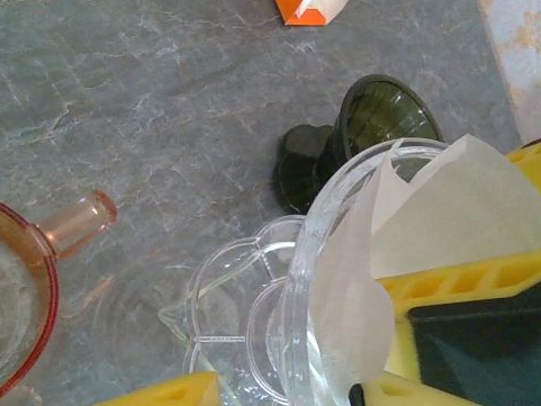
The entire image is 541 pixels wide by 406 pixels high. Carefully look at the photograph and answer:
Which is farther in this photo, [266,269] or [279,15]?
[279,15]

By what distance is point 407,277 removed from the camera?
0.12 m

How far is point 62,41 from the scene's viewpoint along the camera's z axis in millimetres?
265

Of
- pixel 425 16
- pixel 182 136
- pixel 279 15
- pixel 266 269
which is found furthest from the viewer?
pixel 425 16

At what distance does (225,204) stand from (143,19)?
5.27 inches

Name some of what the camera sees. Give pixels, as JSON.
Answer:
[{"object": "clear dripper", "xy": [316, 236]}]

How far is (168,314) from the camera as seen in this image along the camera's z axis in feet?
0.85

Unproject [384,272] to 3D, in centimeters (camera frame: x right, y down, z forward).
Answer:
(3.5, 2.1, 13.3)

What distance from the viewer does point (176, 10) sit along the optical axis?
1.042 ft

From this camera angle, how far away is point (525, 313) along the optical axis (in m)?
0.08

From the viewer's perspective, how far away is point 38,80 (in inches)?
9.91

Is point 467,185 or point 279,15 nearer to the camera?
point 467,185

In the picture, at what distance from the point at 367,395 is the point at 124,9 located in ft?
0.96

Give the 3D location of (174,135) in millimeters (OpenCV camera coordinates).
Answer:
(-62, -44, 292)

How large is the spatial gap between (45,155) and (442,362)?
0.23 m

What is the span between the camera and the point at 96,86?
0.27 m

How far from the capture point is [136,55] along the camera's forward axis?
0.954 feet

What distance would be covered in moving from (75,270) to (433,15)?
493 millimetres
